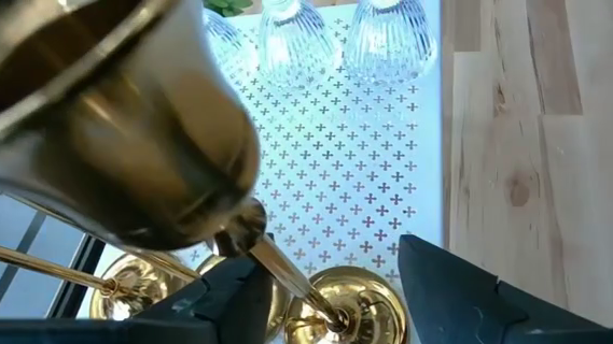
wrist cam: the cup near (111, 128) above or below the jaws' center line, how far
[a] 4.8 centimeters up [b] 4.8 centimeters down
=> a
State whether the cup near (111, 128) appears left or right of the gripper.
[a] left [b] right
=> a
